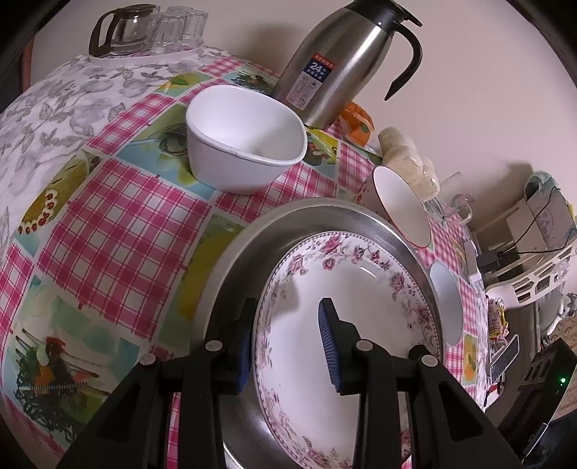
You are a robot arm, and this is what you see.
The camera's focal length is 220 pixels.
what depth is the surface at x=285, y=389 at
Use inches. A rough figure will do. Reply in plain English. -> The estimated depth of the surface at x=285, y=389 from the camera is 4 inches.
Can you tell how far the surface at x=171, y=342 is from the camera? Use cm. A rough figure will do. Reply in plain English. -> In camera coordinates, the surface at x=171, y=342 has a depth of 12 centimetres.
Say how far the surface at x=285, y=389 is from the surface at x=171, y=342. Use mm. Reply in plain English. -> The surface at x=285, y=389 and the surface at x=171, y=342 sit about 83 millimetres from each other.
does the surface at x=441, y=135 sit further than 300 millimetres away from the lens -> yes
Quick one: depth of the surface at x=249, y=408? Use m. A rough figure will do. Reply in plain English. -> The surface at x=249, y=408 appears at a camera distance of 0.08 metres.
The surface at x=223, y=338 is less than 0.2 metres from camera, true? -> yes
